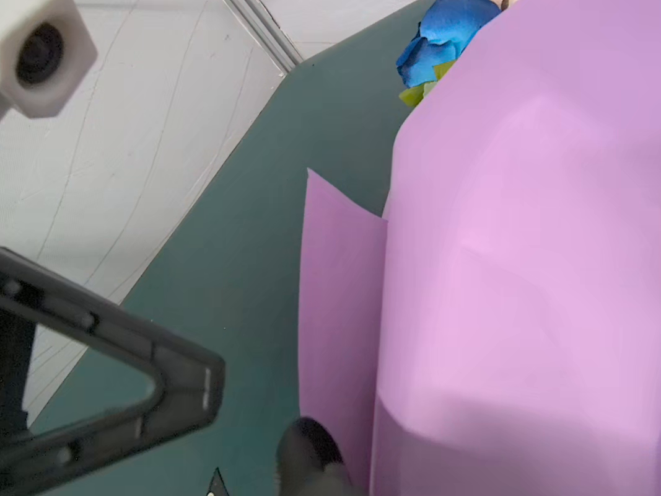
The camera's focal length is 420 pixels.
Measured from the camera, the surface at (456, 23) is 24.3 cm away.
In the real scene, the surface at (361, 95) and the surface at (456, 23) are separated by 18.8 cm, point to point.
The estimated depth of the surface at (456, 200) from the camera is 12.1 cm.
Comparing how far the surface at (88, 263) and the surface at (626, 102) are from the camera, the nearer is the surface at (626, 102).
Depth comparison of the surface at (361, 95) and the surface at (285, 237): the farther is the surface at (361, 95).
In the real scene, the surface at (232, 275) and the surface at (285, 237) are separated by 6.6 cm, point to point.
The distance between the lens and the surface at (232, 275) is 38.1 cm.
